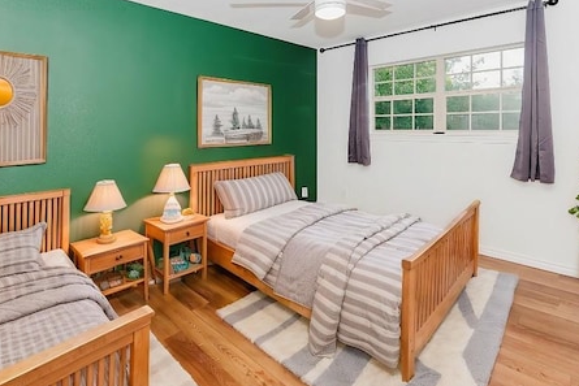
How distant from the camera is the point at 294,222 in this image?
10.5ft

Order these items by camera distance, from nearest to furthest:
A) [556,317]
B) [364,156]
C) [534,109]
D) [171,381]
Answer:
[171,381] < [556,317] < [534,109] < [364,156]

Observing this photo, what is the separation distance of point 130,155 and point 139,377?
2.49 meters

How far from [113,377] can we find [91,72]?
2683 mm

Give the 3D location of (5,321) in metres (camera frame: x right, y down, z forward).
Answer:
(-1.35, 0.61, 1.74)

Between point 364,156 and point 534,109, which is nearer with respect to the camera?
point 534,109

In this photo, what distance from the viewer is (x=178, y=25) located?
3576 millimetres

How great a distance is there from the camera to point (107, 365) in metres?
1.35

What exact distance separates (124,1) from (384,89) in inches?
123

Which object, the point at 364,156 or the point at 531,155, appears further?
the point at 364,156

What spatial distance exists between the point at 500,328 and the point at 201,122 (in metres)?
3.34

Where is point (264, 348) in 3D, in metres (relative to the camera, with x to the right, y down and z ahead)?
(-0.16, 1.06, 2.40)

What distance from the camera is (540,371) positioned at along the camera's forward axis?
208cm

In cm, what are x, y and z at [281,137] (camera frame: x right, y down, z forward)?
(-10, -77, 476)

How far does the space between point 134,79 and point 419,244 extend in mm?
2940

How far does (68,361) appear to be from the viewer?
114 centimetres

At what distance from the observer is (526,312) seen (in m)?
2.71

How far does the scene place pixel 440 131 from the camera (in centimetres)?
406

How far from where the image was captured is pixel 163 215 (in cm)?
345

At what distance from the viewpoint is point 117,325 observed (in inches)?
48.5

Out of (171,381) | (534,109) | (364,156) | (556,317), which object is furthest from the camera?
(364,156)

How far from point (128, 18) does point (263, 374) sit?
126 inches

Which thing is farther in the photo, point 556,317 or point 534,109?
point 534,109
